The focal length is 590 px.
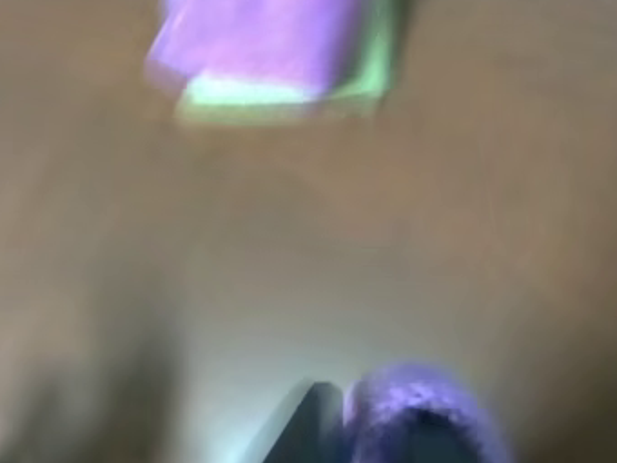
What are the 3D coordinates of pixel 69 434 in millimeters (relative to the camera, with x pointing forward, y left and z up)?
(451, 174, -149)

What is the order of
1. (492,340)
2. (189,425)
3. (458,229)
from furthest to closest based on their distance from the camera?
(189,425) > (458,229) > (492,340)

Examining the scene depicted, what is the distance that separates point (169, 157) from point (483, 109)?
251 mm

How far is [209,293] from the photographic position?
1.447ft

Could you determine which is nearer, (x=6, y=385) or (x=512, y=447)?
(x=512, y=447)

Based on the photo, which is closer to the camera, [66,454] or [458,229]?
[458,229]

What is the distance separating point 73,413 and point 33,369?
0.05 metres

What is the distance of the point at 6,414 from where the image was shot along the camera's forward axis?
0.48 metres

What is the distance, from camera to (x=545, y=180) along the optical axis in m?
0.37

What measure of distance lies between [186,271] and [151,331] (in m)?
0.05

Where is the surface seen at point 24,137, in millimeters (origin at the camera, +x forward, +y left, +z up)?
(552, 257, 87)

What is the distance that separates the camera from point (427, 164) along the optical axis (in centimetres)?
40.7

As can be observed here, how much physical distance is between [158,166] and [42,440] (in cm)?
22.4

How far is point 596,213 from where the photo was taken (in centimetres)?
35.7

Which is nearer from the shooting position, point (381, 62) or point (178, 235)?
point (381, 62)

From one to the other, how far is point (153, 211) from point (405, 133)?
0.21 metres

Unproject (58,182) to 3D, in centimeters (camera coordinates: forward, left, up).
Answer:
(52.2, 21.3, 4.3)

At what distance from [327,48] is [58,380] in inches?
12.58

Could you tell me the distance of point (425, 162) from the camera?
408mm

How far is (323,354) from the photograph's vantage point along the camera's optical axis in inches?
15.66

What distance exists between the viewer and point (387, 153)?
42.0cm

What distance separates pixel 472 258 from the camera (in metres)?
0.38

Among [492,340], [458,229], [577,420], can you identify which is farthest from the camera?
[458,229]
